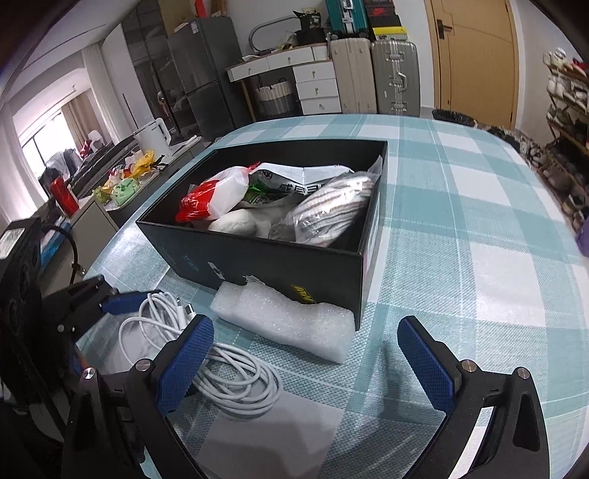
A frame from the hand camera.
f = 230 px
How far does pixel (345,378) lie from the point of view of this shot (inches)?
4.6
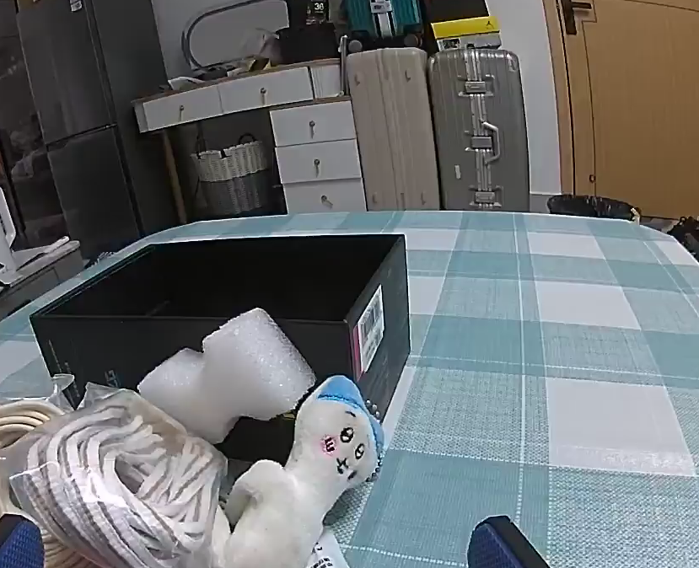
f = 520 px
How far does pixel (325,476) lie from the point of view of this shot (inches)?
6.4
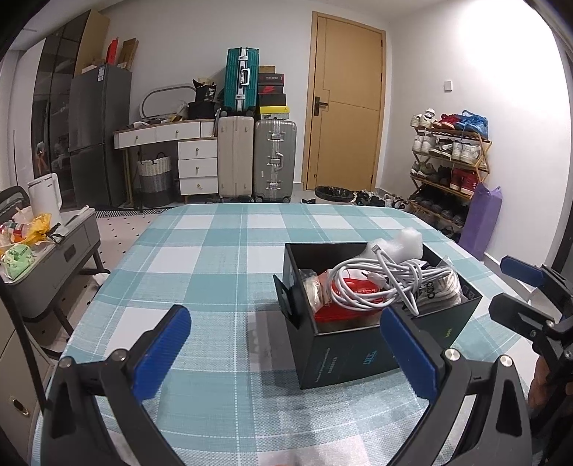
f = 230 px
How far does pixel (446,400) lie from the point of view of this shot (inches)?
1.5
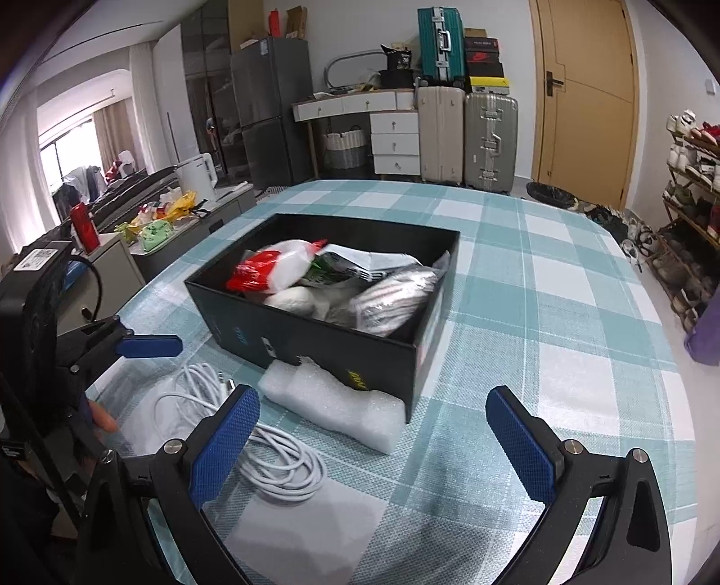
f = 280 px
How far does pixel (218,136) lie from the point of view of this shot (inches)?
81.9
